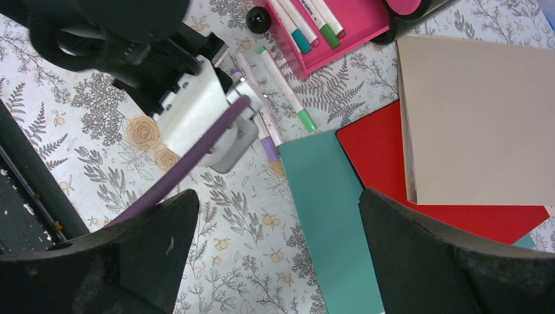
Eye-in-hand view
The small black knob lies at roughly 12.9 inches from the camera.
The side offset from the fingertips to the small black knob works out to 0.9 inches to the left.
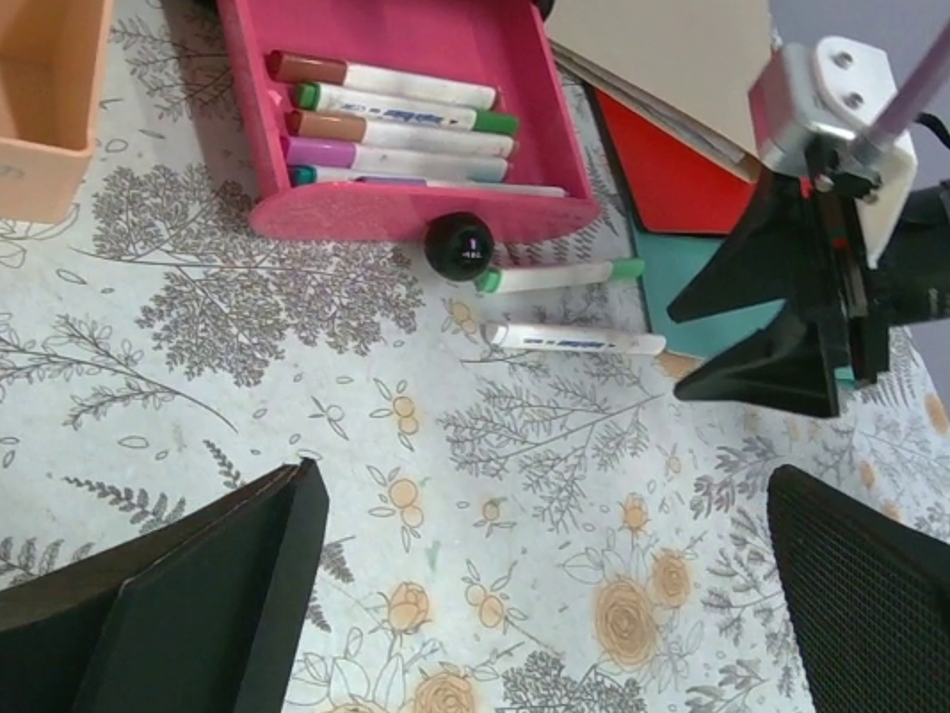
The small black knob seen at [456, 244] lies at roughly 12.9 inches from the camera.
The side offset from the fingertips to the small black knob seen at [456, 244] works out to 1.5 inches to the left.
